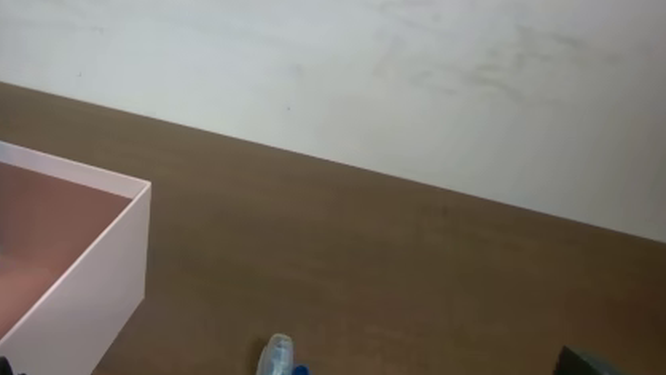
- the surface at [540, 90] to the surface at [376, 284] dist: 29.9 centimetres
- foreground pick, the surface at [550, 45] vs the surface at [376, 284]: the surface at [376, 284]
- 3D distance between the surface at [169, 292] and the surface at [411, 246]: 24.0 centimetres
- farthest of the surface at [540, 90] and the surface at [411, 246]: the surface at [540, 90]
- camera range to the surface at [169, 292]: 36.2 centimetres
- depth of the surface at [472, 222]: 58.0 centimetres
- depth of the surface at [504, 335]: 42.0 centimetres
